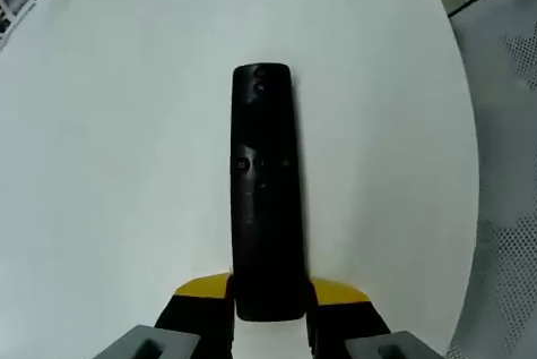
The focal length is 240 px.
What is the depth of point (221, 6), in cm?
18.1
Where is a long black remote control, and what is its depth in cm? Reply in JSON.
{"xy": [270, 284], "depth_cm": 10.1}
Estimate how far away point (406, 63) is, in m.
0.159
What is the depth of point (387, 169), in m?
0.137
